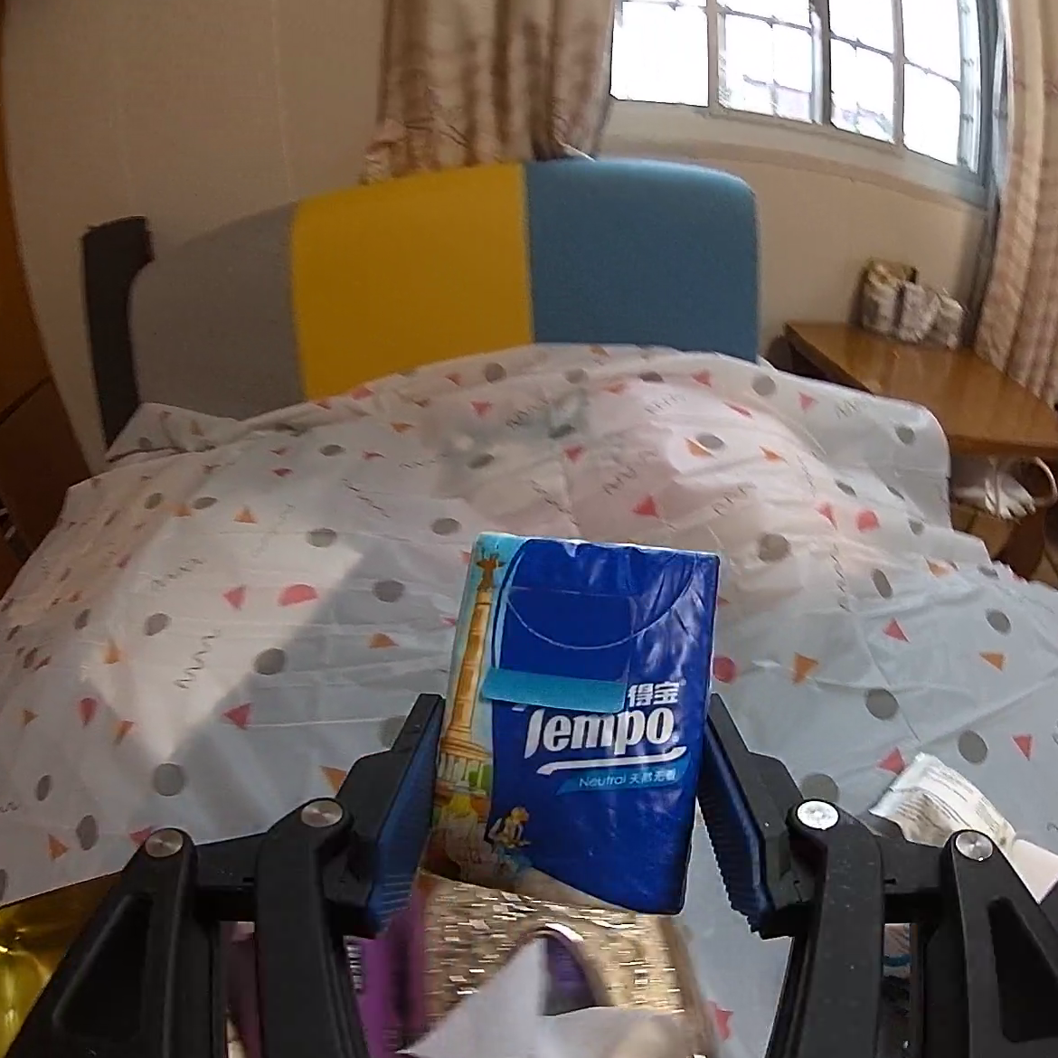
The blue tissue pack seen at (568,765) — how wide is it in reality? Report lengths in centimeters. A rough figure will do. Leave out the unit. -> 5
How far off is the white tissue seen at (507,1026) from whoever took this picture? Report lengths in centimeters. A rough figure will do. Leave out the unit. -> 15
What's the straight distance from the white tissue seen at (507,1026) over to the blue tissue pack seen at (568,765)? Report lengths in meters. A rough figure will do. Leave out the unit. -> 0.15
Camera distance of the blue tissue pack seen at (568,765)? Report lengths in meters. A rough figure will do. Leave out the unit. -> 0.09
